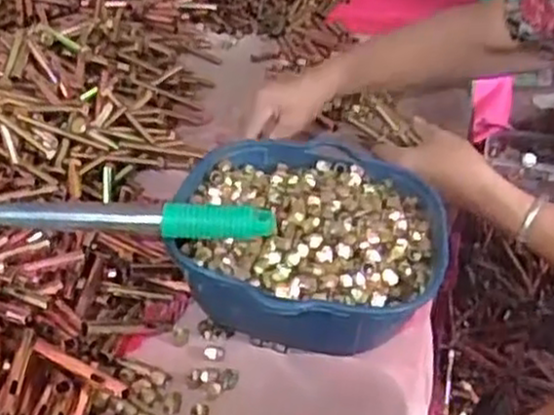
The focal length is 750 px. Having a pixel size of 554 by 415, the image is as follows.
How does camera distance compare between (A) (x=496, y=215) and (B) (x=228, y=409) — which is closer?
(B) (x=228, y=409)

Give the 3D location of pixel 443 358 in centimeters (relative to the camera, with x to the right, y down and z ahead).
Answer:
(23.2, 21.0, 107.8)

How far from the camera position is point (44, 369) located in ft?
1.776

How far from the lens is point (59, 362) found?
21.25 inches

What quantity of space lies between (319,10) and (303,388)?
2.634ft

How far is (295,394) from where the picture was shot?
0.583 metres

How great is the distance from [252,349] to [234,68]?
1.790 ft

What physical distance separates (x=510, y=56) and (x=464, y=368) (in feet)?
1.390

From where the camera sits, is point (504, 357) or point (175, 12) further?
point (175, 12)

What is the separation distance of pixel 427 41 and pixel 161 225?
0.479 m

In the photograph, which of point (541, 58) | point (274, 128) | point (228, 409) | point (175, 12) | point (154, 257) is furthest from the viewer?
point (175, 12)

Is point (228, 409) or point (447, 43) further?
point (447, 43)

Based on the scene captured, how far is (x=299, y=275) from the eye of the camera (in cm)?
58.6

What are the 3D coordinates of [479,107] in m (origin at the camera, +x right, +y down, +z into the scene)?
(0.399, -0.198, 1.498)

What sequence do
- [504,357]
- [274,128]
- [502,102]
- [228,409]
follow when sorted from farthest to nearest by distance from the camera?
[502,102] → [504,357] → [274,128] → [228,409]

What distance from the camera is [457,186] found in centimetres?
70.6

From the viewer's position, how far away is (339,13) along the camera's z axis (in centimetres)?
120.3

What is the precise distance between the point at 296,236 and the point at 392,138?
0.658 ft

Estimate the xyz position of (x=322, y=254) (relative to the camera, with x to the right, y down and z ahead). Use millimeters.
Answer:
(36, 37, 602)

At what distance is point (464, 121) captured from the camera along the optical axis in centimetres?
104.9

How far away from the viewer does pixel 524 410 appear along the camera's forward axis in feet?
2.122

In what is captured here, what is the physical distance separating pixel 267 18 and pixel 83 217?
688mm

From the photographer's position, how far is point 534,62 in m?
0.921
